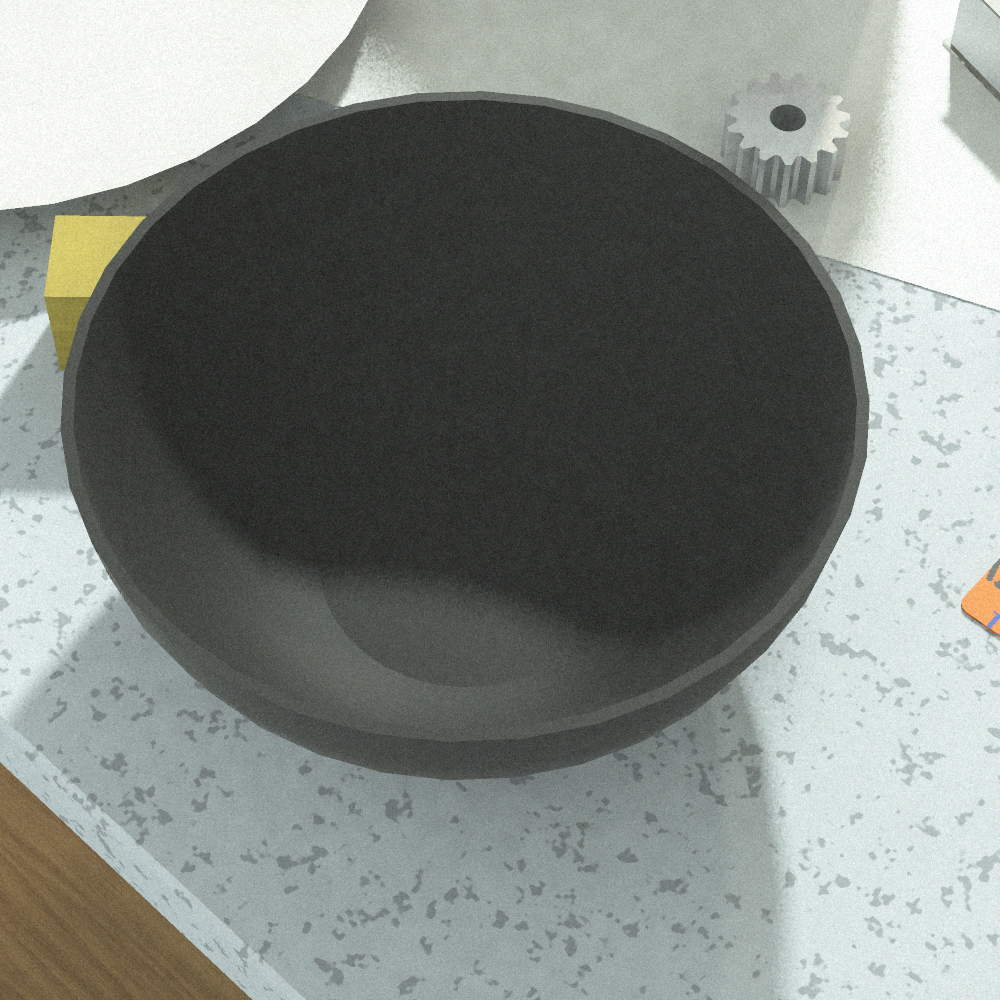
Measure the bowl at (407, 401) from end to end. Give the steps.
Actual span: about 18.9 cm
Endpoints: (118, 251), (801, 606)
Span in pixels = sqrt((801 - 118)^2 + (606 - 251)^2) = 770 px
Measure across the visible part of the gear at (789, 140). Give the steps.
Actual span: about 3.5 cm
Endpoints: (723, 132), (845, 147)
Span in pixels = sqrt((845 - 723)^2 + (147 - 132)^2) = 123 px
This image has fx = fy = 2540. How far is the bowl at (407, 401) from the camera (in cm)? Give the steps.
Depth = focal length * actual span / span in pixels = 2540 * 18.9 / 770 = 62.3 cm
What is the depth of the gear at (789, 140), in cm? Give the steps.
Depth = focal length * actual span / span in pixels = 2540 * 3.5 / 123 = 72.3 cm
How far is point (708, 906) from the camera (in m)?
0.609
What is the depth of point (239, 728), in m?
0.636
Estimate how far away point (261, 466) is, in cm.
66.5
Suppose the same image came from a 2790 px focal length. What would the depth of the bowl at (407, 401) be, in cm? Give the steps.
Depth = focal length * actual span / span in pixels = 2790 * 18.9 / 770 = 68.5 cm
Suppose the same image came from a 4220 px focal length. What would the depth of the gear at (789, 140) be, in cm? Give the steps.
Depth = focal length * actual span / span in pixels = 4220 * 3.5 / 123 = 120.1 cm
